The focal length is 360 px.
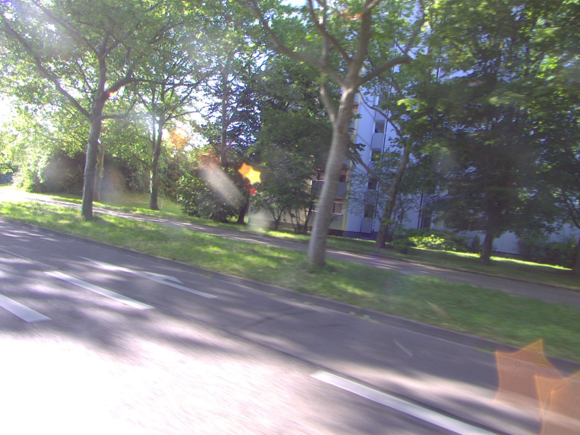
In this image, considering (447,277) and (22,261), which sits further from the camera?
(447,277)

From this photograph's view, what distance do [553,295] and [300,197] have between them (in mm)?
15477

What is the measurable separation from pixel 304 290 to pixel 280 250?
5.09 m

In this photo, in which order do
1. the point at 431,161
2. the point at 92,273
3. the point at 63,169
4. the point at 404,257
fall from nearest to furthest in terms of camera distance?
the point at 92,273, the point at 431,161, the point at 404,257, the point at 63,169

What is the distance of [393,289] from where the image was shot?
8.45 m

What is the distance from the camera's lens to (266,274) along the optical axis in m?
8.76

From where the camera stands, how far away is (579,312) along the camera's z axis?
7.54 m

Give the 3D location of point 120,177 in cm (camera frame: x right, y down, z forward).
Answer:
(-2013, -460, 4316)

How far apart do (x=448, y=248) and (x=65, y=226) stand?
24506 millimetres

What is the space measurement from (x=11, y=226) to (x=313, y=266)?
13.2 metres

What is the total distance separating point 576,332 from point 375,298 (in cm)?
363

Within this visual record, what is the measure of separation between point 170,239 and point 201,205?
43.4 feet

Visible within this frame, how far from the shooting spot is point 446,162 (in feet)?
45.9

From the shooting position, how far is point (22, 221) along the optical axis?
50.0 feet

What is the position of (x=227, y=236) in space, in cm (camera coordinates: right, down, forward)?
(-298, 89, 1733)

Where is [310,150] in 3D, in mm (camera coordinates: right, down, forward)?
(1104, -3421, 19121)

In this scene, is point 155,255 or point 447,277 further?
point 447,277

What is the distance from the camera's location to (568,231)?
26.7m

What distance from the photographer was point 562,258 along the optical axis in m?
24.6

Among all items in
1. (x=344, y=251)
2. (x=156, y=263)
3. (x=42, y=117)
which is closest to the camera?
(x=156, y=263)

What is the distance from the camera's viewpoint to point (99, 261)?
362 inches

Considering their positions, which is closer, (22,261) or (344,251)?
(22,261)

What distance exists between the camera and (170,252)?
1083cm
